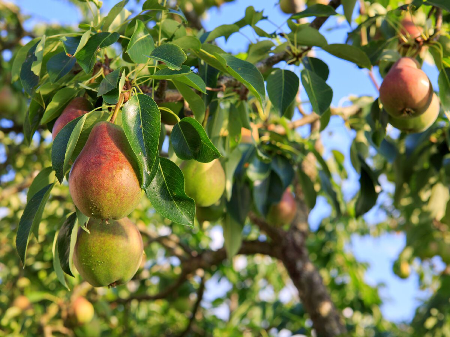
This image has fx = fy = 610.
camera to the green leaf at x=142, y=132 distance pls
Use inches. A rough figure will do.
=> Approximately 23 in.
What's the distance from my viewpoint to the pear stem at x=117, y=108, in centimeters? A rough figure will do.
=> It's about 63 cm away.
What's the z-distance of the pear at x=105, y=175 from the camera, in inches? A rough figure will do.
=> 22 in, roughly.
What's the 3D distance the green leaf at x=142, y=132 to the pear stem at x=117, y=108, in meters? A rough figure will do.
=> Looks like 0.06 m.
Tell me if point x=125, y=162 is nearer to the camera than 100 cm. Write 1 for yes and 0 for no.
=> 1
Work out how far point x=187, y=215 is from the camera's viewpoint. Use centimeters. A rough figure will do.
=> That's 61 cm.
